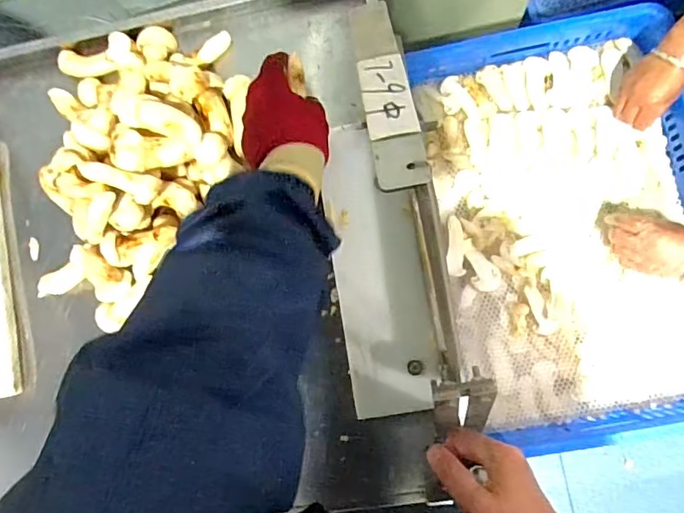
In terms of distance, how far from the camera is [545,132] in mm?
783

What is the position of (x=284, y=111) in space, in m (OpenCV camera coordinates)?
(-0.059, -0.148, 0.521)

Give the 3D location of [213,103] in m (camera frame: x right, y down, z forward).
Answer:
(-0.145, -0.173, 0.580)

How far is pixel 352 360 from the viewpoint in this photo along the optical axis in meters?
0.554

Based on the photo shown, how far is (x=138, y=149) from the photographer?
0.541m

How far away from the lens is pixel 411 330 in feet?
1.820

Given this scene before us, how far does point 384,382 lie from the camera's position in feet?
1.802

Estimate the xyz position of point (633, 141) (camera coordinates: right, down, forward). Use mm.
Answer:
(436, -173, 767)

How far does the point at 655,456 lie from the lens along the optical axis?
47.77 inches

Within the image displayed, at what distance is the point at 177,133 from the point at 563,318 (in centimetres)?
58.7

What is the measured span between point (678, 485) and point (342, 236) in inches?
45.83

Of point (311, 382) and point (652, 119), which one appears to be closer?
point (311, 382)

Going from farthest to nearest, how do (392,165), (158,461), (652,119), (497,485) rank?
(652,119)
(497,485)
(392,165)
(158,461)

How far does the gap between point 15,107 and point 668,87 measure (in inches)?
33.33

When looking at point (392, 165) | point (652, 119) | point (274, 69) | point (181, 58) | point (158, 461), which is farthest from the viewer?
point (652, 119)

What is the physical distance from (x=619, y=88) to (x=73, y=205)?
0.750 m

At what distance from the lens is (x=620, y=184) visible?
77.3 cm

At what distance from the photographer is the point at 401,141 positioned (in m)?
0.299

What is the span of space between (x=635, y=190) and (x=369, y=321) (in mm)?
493

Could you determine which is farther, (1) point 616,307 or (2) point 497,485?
(1) point 616,307

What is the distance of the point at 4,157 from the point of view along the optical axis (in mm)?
650

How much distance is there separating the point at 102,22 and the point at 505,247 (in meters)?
1.289

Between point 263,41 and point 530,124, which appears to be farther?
point 530,124
